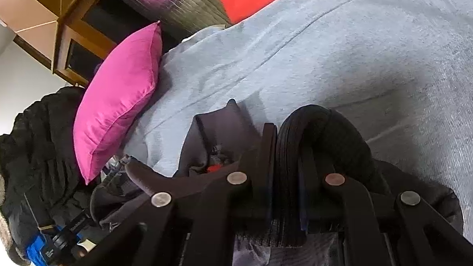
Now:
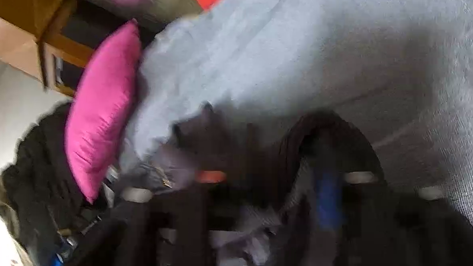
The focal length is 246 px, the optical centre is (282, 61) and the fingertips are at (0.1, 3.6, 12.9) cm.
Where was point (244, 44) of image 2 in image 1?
[273, 55]
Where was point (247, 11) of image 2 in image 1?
[278, 28]
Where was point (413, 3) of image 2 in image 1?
[416, 34]
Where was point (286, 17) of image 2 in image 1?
[315, 36]
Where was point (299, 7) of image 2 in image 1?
[327, 29]
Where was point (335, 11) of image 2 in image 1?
[358, 35]
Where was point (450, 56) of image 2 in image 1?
[439, 71]
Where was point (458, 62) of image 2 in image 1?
[444, 75]
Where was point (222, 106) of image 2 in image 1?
[248, 105]
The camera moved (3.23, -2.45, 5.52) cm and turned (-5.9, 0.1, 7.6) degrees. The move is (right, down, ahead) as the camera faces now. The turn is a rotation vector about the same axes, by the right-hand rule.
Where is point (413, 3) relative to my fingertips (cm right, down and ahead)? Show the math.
Match in image 1: (416, 34)
Lens distortion: large, but it has little effect on this depth
Without the rotation = (416, 34) rotated by (5.9, -0.1, -7.6) degrees = (412, -10)
Disparity in y = -10 - 3 = -13 px
Pixels from centre = -10 - 61 = -71 px
Depth = (focal length * move down - pixels from centre * move ahead) / disparity = (246 * (-2.45) - (-71) * 5.52) / (-13) = (-602.7 - (-391.92)) / (-13) = -210.78 / (-13) = 16.2 cm
Right of the camera: about 9.8 cm
Down from the camera: about -4.3 cm
Offset = (right, down, depth) - fingertips = (9.8, -4.3, 16.2) - (0.1, 3.6, 12.9) = (9.7, -7.9, 3.3) cm
Would the fingertips close on that exact spot? no
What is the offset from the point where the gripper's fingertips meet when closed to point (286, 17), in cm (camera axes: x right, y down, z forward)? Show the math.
Match in image 1: (315, 36)
Lens distortion: small
Without the rotation = (315, 36) rotated by (5.9, -0.1, -7.6) degrees = (310, 6)
Disparity in x = 310 - 286 = 24 px
Pixels from centre = 310 - 282 = 28 px
Depth = (focal length * move right - pixels from centre * move ahead) / disparity = (246 * 3.23 - 28 * 5.52) / 24 = (794.58 - 154.56) / 24 = 640.02 / 24 = 26.7 cm
Right of the camera = (x - centre x) * depth / focal length = (286 - 282) * 26.7 / 246 = 0.4 cm
Down from the camera = (y - centre y) * depth / focal length = (17 - 61) * 26.7 / 246 = -4.8 cm
Offset = (right, down, depth) - fingertips = (0.4, -4.8, 26.7) - (0.1, 3.6, 12.9) = (0.3, -8.4, 13.8) cm
Would the fingertips close on that exact spot? no
